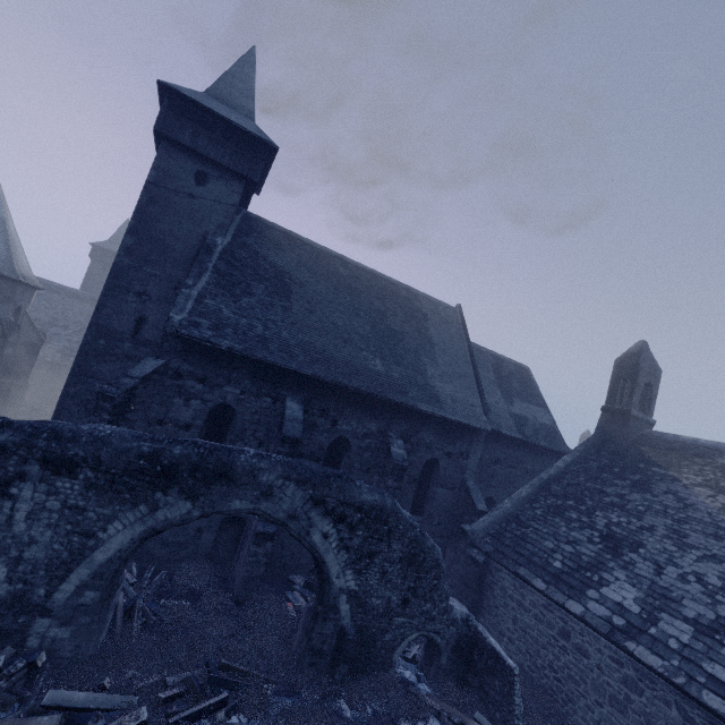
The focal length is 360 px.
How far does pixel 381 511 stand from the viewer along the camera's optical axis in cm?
910

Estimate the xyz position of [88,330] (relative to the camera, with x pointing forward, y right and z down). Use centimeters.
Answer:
(1227, -926, -109)

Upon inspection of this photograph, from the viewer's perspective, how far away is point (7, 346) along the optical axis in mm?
16875

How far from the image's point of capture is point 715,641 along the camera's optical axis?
832 centimetres

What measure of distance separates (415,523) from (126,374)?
9111 mm

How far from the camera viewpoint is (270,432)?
12438mm

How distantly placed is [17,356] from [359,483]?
21.4 m

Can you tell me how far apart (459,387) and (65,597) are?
14.5 metres

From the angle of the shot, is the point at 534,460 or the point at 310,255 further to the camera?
the point at 534,460

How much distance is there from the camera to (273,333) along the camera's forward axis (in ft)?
42.3

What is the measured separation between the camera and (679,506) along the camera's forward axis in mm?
11781

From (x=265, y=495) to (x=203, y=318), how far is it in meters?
6.39

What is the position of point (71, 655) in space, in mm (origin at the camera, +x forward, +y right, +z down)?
(6988, -5602, 5645)

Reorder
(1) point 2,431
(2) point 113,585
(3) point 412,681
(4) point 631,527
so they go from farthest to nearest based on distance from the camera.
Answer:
(4) point 631,527 > (3) point 412,681 > (2) point 113,585 > (1) point 2,431

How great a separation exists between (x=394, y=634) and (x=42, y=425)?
935 centimetres

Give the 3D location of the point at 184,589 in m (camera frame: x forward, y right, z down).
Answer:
(10.47, -5.15, 6.56)

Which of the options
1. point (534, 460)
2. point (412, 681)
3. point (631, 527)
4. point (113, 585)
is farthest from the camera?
point (534, 460)

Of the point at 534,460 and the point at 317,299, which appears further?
the point at 534,460

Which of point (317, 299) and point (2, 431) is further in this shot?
point (317, 299)

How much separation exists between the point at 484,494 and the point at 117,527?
1461 cm

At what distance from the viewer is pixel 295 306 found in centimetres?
1422

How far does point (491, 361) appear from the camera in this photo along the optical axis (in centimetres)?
2073

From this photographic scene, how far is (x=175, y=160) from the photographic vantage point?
1335 cm
